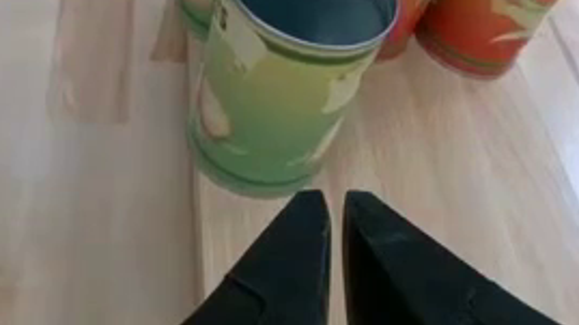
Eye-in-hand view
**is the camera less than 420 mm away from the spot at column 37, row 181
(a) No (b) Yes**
(b) Yes

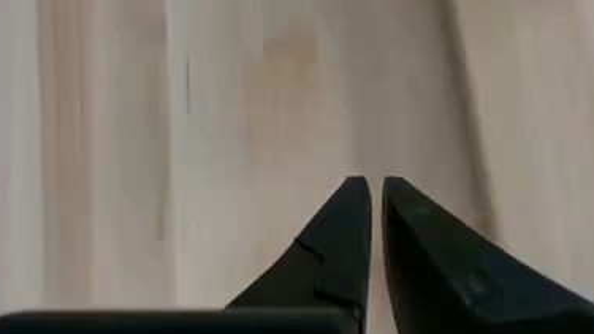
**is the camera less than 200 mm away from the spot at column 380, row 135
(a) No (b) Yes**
(a) No

